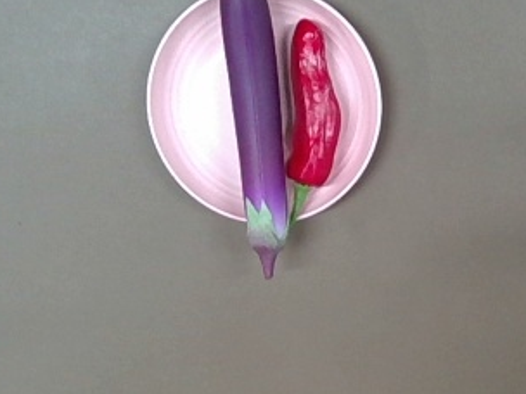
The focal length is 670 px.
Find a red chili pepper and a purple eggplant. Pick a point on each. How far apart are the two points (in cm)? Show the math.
Red chili pepper: at (315, 99), depth: about 53.9 cm
Purple eggplant: at (246, 18), depth: about 50.8 cm
Offset across the image: about 7.5 cm
Depth offset = 53.9 - 50.8 = 3.1 cm
Distance = sqrt(offset across the image^2 + depth offset^2) = sqrt(7.5^2 + 3.1^2) = 8.1 cm
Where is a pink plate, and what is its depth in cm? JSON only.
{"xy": [189, 82], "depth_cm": 57.1}
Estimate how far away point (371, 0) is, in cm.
55.7
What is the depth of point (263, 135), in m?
0.537
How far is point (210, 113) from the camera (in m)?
0.581
